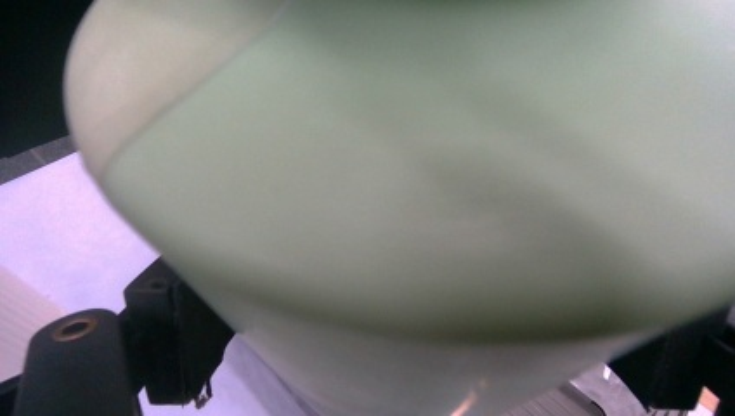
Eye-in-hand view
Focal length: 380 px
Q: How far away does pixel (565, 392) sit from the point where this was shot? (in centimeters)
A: 27.1 cm from the camera.
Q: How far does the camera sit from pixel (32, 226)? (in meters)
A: Pixel (32, 226) sits about 0.337 m away.
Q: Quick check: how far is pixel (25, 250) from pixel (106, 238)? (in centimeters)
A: About 6.3 cm.
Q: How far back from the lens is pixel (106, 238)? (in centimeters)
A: Around 33.4 cm.
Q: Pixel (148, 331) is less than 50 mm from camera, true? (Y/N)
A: N.
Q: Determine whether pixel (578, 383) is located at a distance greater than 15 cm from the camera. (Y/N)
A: Y.
